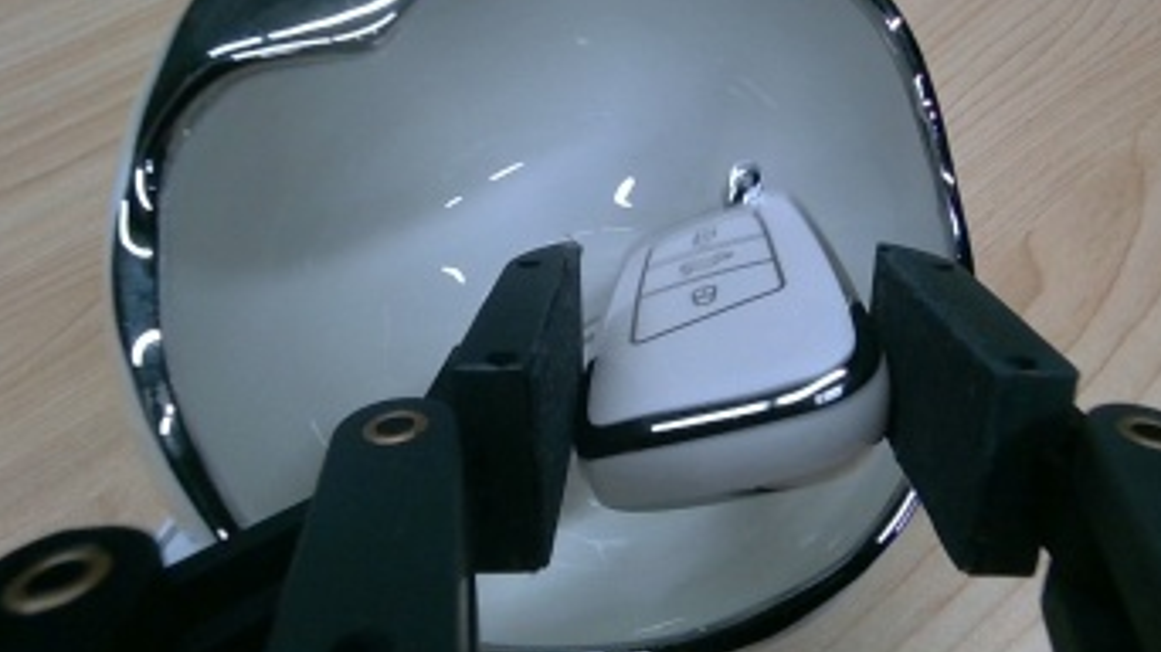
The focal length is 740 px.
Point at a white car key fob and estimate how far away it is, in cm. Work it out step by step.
Pixel: (738, 395)
Edges: (582, 416), (860, 308)
Size in the image = √((860 − 582)² + (416 − 308)²) = 298 px
Real size ≈ 4.0 cm
Distance = focal length × real size / size in the image = 740 × 4.0 / 298 = 9.9 cm
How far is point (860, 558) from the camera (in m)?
0.083
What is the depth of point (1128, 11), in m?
0.252
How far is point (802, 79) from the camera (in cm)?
14.5
